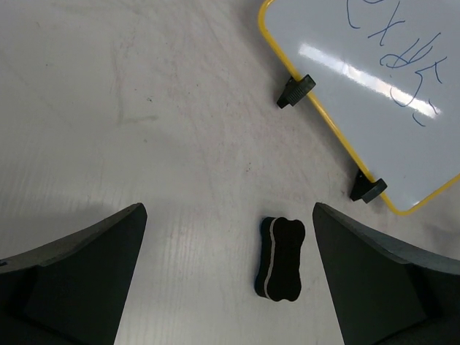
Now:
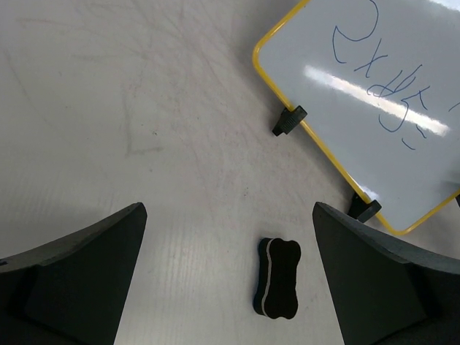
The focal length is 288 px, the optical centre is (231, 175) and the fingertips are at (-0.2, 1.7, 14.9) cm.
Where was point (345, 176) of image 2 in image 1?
[351, 153]
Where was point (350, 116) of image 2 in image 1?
[361, 88]
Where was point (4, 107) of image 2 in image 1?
out of view
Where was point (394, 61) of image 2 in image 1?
[411, 28]
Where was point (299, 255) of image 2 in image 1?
[303, 235]
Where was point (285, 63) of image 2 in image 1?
[294, 27]
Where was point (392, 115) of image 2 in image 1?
[404, 89]
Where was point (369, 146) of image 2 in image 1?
[377, 122]
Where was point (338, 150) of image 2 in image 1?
[345, 126]
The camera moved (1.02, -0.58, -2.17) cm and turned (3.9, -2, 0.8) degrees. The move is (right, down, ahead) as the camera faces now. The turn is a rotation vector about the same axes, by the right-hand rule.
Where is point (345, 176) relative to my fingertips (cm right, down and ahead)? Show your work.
Match in image 1: (351, 153)
Lens distortion: small, but there's too little parallax to triangulate reliably
Depth by eye ≈ 33.2 cm
Right of the camera = (x − centre x) × depth ÷ focal length = (345 − 231) × 33.2 ÷ 288 = 13.1 cm
Down from the camera = (y − centre y) × depth ÷ focal length = (176 − 175) × 33.2 ÷ 288 = 0.1 cm
Offset = (right, down, depth) − fingertips = (13.1, 0.1, 33.2) − (-0.2, 1.7, 14.9) = (13.3, -1.6, 18.3) cm
Would the fingertips close on that exact spot? no
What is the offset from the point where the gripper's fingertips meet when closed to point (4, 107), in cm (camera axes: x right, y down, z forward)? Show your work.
Match in image 1: out of view, so can't triangulate
Depth by eye ≈ 19.6 cm
Right of the camera ≈ -15.8 cm
Down from the camera ≈ -4.7 cm
Offset = (right, down, depth) − fingertips = (-15.8, -4.7, 19.6) − (-0.2, 1.7, 14.9) = (-15.6, -6.4, 4.7) cm
Would the fingertips close on that exact spot? no
